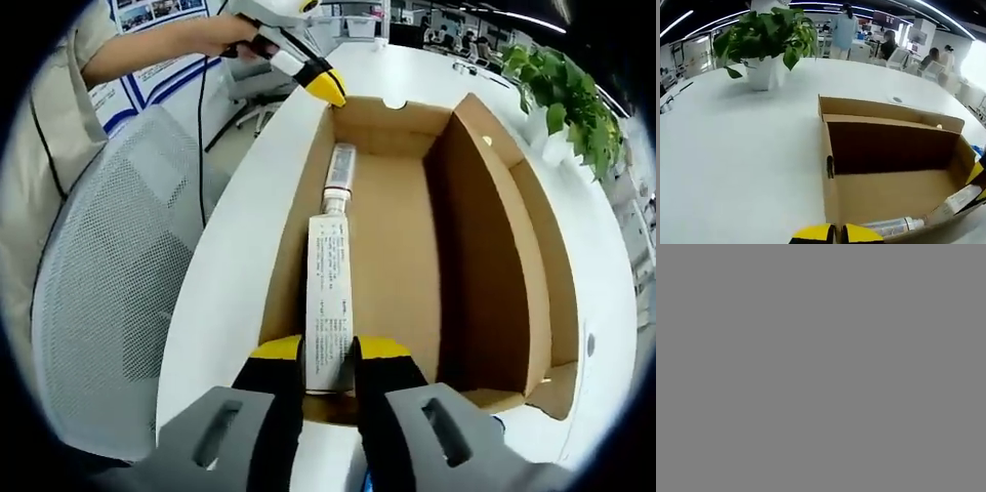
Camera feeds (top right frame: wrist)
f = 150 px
Is the potted plant at <765, 45> or pixel <751, 237> the nearer one?
pixel <751, 237>

Give me the depth of pixel <855, 70>. I need it in inches. Number only.
31

what is distance of pixel <932, 44> to the camera
I need it in inches. Number only.
158

So how far away from us is pixel <828, 107> in this picture? I need it in inches. Number only.
14

